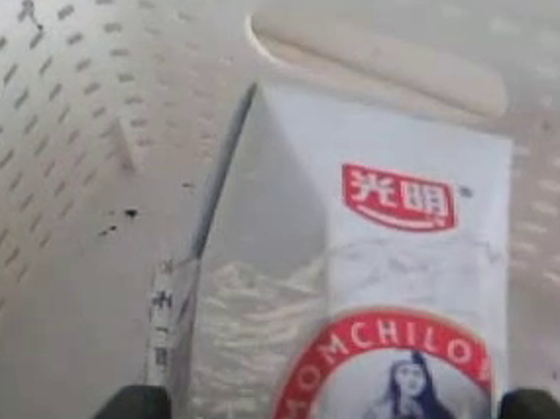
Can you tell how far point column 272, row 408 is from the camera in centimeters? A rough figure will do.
10
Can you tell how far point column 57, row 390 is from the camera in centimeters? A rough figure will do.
21
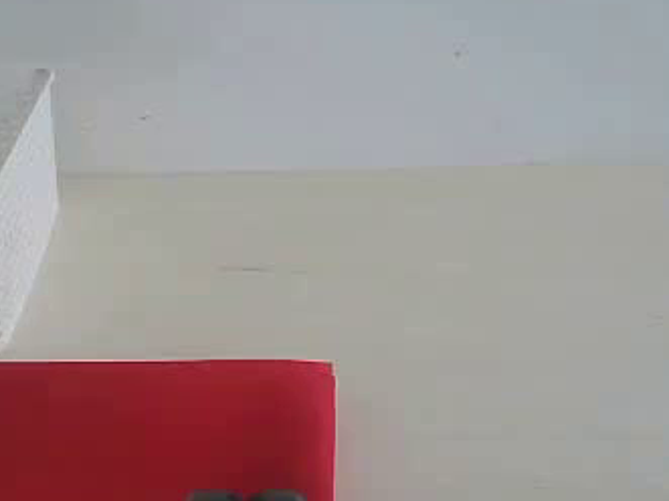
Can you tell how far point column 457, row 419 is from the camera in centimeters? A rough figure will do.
45
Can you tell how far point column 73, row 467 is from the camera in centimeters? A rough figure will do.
41
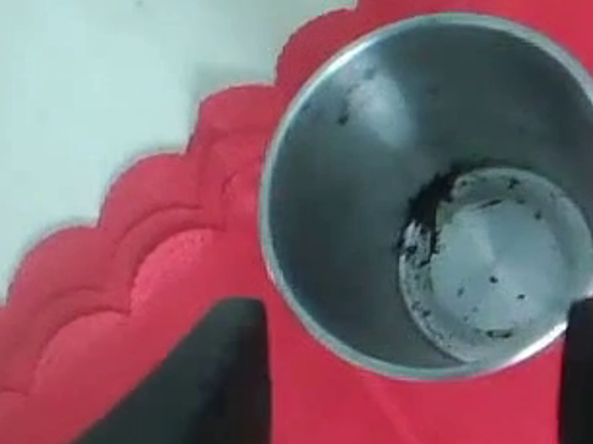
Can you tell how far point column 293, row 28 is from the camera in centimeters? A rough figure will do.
31
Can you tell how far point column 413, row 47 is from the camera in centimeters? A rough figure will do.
21
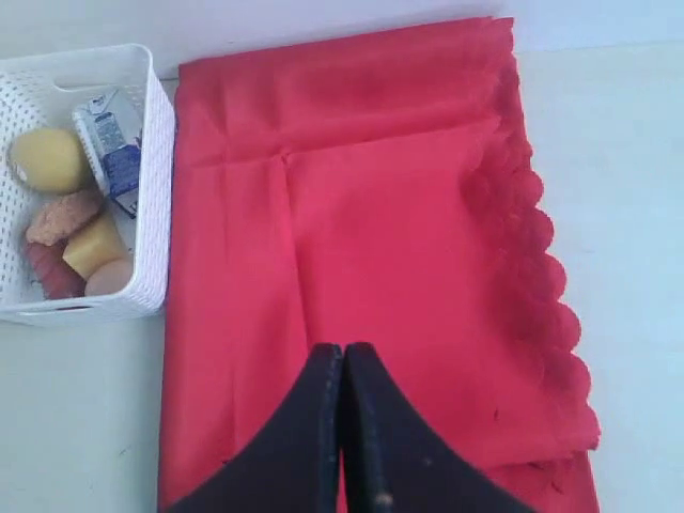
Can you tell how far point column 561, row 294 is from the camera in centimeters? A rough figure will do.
38
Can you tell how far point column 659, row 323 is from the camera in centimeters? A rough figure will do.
40
